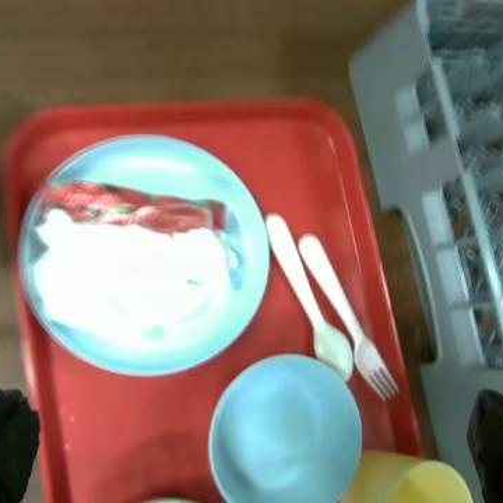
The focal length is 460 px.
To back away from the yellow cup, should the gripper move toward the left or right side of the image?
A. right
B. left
B
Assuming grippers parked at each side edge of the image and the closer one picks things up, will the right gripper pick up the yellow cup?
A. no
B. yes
B
